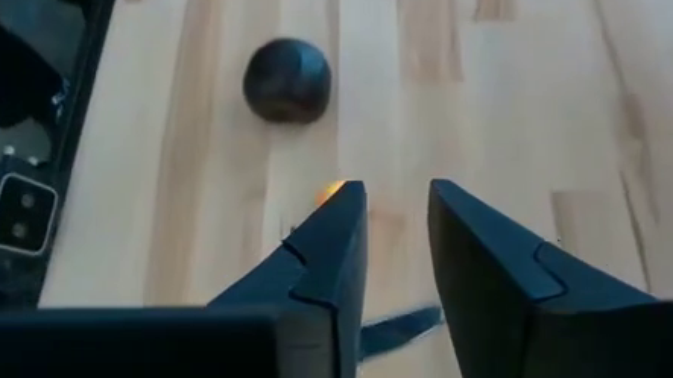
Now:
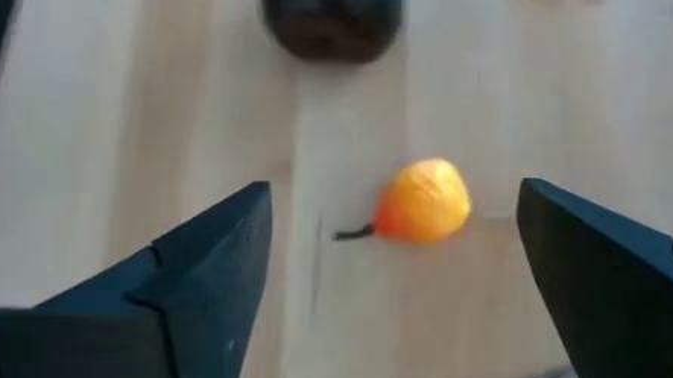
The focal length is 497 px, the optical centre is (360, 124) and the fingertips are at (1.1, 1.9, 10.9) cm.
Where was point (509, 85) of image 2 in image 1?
[403, 133]
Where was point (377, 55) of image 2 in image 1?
[317, 118]
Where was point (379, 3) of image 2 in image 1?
[313, 91]
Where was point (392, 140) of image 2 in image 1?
[328, 168]
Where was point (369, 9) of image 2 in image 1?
[307, 95]
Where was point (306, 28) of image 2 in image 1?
[271, 105]
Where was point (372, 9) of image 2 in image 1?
[309, 94]
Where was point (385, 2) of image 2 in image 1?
[316, 90]
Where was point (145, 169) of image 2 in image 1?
[175, 195]
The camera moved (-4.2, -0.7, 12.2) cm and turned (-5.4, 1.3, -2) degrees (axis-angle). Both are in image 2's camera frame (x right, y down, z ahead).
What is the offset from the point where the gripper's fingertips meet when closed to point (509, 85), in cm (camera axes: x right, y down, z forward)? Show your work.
Match in image 1: (403, 133)
Lens distortion: small
Without the rotation = (403, 133) rotated by (5.4, -1.3, 2) degrees = (392, 87)
Parallax in x = 392 - 509 = -117 px
Pixels from centre = 392 - 360 = 32 px
Depth = (focal length * move right - pixels from centre * move ahead) / parallax = (497 * (-4.2) - 32 * 12.2) / (-117) = (-2087.4 - 390.4) / (-117) = -2477.8 / (-117) = 21.2 cm
Right of the camera = (x - centre x) * depth / focal length = (509 - 360) * 21.2 / 497 = 6.4 cm
Down from the camera = (y - centre y) * depth / focal length = (85 - 124) * 21.2 / 497 = -1.7 cm
Offset = (right, down, depth) - fingertips = (6.4, -1.7, 21.2) - (1.1, 1.9, 10.9) = (5.3, -3.6, 10.3) cm
Between the fingers? no
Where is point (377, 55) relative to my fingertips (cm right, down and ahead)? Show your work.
Match in image 1: (317, 118)
Lens distortion: small
Without the rotation = (317, 118) rotated by (5.4, -1.3, 2) degrees = (306, 69)
Parallax in x = 306 - 377 = -71 px
Pixels from centre = 306 - 360 = -54 px
Depth = (focal length * move right - pixels from centre * move ahead) / parallax = (497 * (-4.2) - (-54) * 12.2) / (-71) = (-2087.4 - (-658.8)) / (-71) = -1428.6 / (-71) = 20.1 cm
Right of the camera = (x - centre x) * depth / focal length = (377 - 360) * 20.1 / 497 = 0.7 cm
Down from the camera = (y - centre y) * depth / focal length = (55 - 124) * 20.1 / 497 = -2.8 cm
Offset = (right, down, depth) - fingertips = (0.7, -2.8, 20.1) - (1.1, 1.9, 10.9) = (-0.4, -4.7, 9.2) cm
Between the fingers? no
